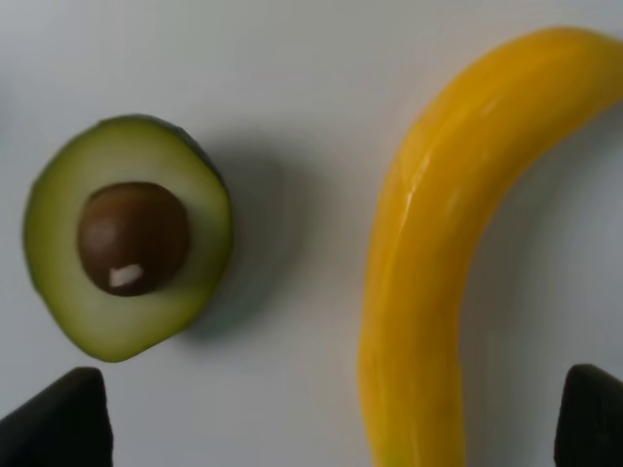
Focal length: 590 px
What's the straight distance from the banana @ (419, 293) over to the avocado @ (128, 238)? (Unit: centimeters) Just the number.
9.9
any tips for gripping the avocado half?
gently, by its outer sides
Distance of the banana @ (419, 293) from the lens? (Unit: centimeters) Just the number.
20.6
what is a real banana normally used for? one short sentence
It's eaten as a snack or used in cooking.
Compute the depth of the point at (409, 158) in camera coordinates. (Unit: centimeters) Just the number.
21.2
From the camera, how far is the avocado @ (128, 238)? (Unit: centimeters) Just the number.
18.7
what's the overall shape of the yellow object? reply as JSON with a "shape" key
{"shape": "long and curved"}
